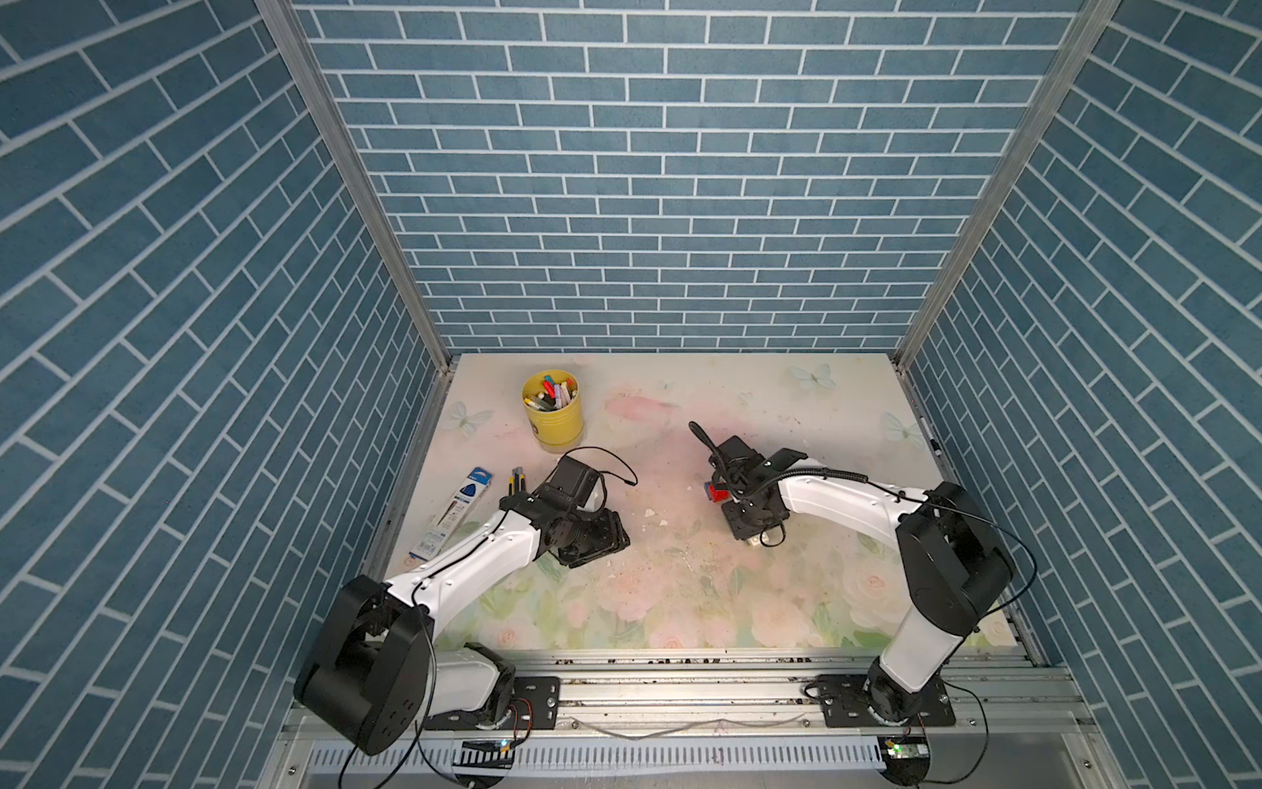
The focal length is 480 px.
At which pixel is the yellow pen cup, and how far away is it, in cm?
(553, 400), 100.9 cm
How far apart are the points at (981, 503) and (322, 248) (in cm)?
133.0
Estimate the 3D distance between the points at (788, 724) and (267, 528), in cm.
82.7
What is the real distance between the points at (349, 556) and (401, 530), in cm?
9.4
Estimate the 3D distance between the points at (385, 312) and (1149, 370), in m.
1.30
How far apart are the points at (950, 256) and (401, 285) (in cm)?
119.8
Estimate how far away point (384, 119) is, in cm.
83.5
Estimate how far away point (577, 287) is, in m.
1.11
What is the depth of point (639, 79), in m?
0.79
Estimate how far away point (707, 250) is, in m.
1.03
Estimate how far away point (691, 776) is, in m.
0.70
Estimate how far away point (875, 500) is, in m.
0.54
